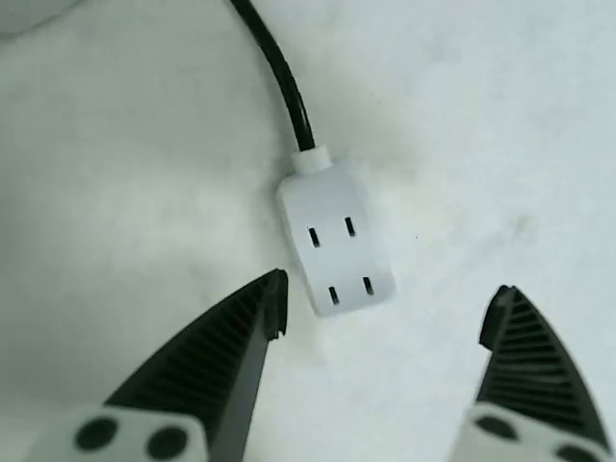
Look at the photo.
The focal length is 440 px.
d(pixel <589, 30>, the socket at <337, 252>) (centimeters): 10.7
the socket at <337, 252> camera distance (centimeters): 15.6
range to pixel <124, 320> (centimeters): 18.0
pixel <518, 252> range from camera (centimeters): 16.4
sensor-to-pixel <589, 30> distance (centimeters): 13.6
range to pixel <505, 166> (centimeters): 15.2
